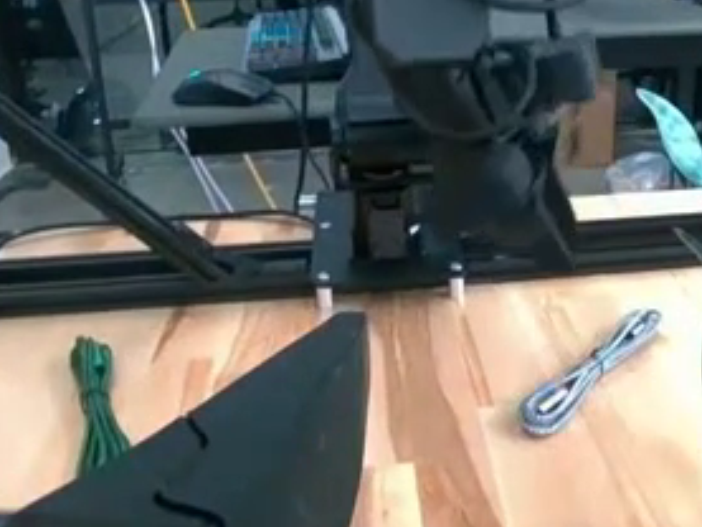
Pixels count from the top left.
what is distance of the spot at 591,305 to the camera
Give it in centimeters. ~63.0 cm
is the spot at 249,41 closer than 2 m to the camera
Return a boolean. True
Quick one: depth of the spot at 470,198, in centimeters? ~46.0 cm
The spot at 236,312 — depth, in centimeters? ~66.5 cm
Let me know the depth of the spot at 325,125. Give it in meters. ~0.976 m
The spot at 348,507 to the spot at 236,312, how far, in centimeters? ~57.6 cm
